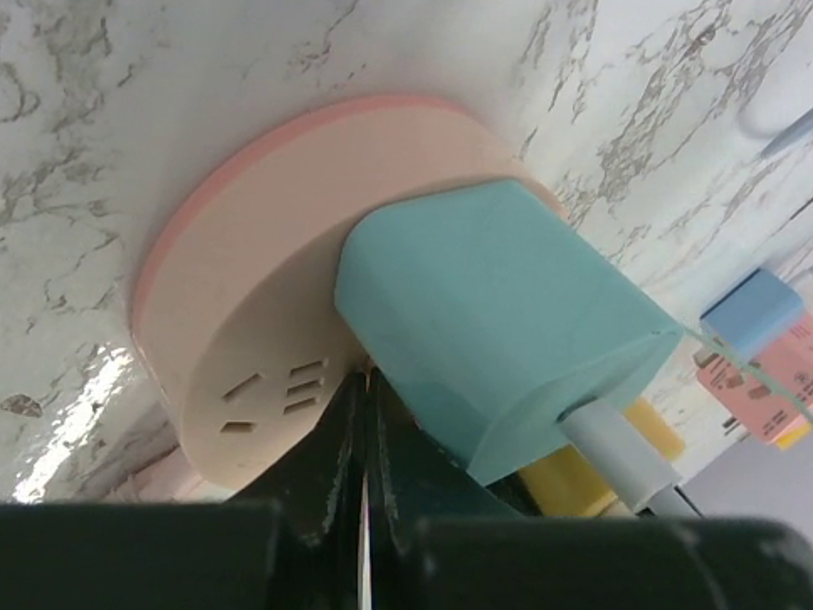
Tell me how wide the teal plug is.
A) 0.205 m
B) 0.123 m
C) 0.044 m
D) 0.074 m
C) 0.044 m
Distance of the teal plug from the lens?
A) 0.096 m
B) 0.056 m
A) 0.096 m
